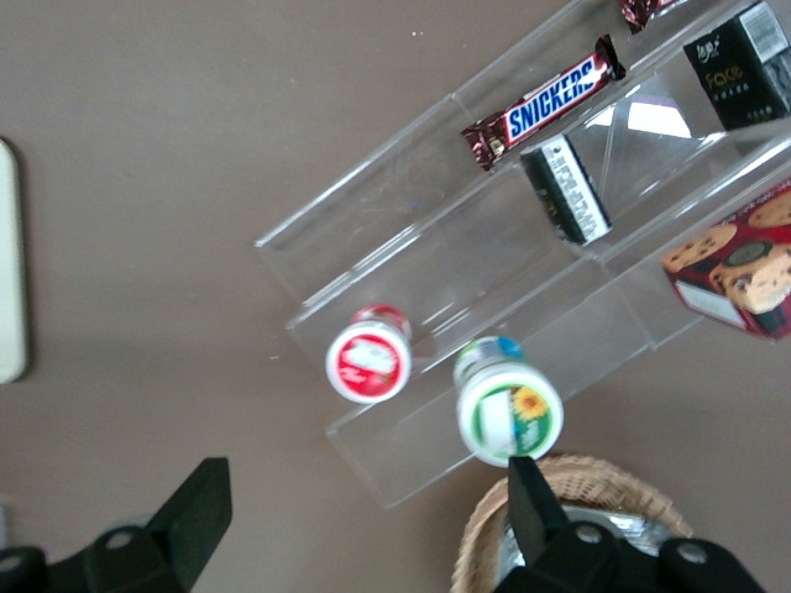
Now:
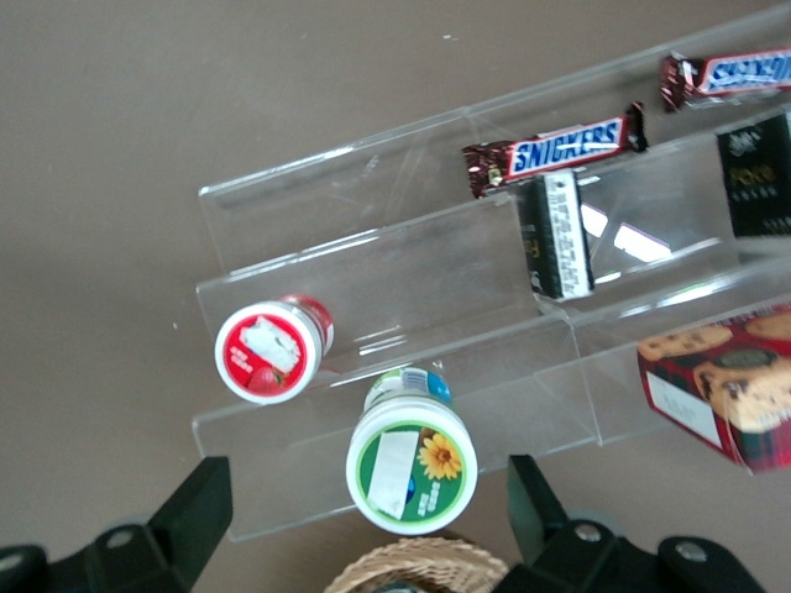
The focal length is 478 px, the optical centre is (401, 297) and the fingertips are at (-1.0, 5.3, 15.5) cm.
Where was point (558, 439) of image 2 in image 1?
[618, 355]
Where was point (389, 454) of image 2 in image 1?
[490, 413]
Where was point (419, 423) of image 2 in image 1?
[504, 384]
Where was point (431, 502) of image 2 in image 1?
[532, 436]
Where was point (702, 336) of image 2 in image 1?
[713, 238]
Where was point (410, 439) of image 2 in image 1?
[501, 398]
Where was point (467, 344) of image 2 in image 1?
[521, 304]
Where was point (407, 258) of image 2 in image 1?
[447, 246]
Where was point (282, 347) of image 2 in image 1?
[379, 356]
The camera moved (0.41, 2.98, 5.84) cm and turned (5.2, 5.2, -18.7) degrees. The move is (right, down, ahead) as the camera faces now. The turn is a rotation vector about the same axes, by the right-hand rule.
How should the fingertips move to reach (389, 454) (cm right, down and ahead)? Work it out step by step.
In image 1: (490, 413)
Lens distortion: small
With the camera's turn undone = (490, 413) rotated by (-5.2, -5.2, 18.7) degrees = (399, 474)
Disparity in y = 474 - 454 = 20 px
Pixels from centre = 474 - 297 = 177 px
Depth = (focal length * move down - pixels from centre * move ahead) / disparity = (478 * 2.98 - 177 * 5.84) / 20 = (1424.44 - 1033.68) / 20 = 390.76 / 20 = 19.5 cm
Right of the camera = (x - centre x) * depth / focal length = (389 - 401) * 19.5 / 478 = -0.5 cm
Down from the camera = (y - centre y) * depth / focal length = (454 - 297) * 19.5 / 478 = 6.4 cm
Offset = (right, down, depth) - fingertips = (-0.5, 6.4, 19.5) - (-1.0, 5.3, 15.5) = (0.5, 1.1, 4.0) cm
Between the fingers? no
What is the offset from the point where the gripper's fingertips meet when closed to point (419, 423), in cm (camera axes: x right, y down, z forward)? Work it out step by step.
In image 1: (504, 384)
Lens distortion: small
With the camera's turn undone = (504, 384) rotated by (-5.2, -5.2, 18.7) degrees = (421, 450)
Disparity in y = 450 - 423 = 27 px
Pixels from centre = 450 - 297 = 153 px
Depth = (focal length * move down - pixels from centre * move ahead) / disparity = (478 * 2.98 - 153 * 5.84) / 27 = (1424.44 - 893.52) / 27 = 530.92 / 27 = 19.7 cm
Right of the camera = (x - centre x) * depth / focal length = (419 - 401) * 19.7 / 478 = 0.7 cm
Down from the camera = (y - centre y) * depth / focal length = (423 - 297) * 19.7 / 478 = 5.2 cm
Offset = (right, down, depth) - fingertips = (0.7, 5.2, 19.7) - (-1.0, 5.3, 15.5) = (1.7, -0.1, 4.2) cm
Between the fingers? no
